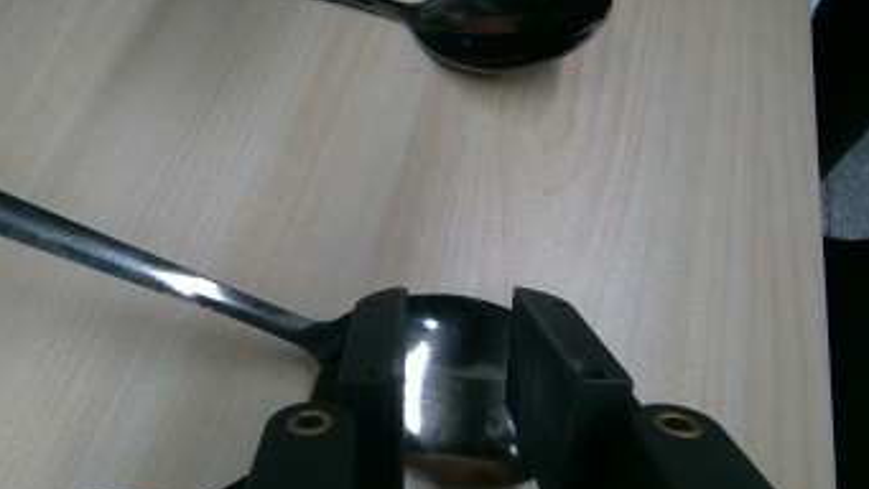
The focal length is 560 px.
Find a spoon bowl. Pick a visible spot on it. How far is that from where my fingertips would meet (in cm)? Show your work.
Where the fingertips would meet: at (457, 335), depth: about 11.4 cm
Spoon bowl: at (454, 401), depth: about 9.4 cm
Forward = object depth - fingertip depth = 9.4 - 11.4 = -2.0 cm
Right of the fingertips: about -0.2 cm
Down from the fingertips: about 1.0 cm
Straight-line distance = sqrt(forward^2 + right^2 + down^2) = sqrt((-2.0)^2 + (-0.2)^2 + 1.0^2) = 2.2 cm
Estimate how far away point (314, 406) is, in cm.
6.8
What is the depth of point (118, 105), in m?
0.135
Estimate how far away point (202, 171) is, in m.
0.129
